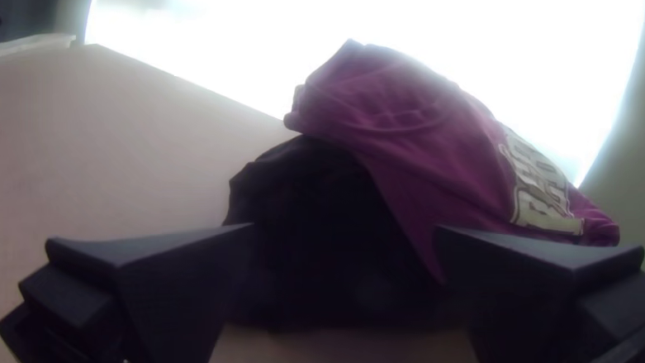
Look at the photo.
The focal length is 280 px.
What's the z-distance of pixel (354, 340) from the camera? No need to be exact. 204 mm
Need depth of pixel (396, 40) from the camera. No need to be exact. 585 mm
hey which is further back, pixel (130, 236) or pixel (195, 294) pixel (130, 236)
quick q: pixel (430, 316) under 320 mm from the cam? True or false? true
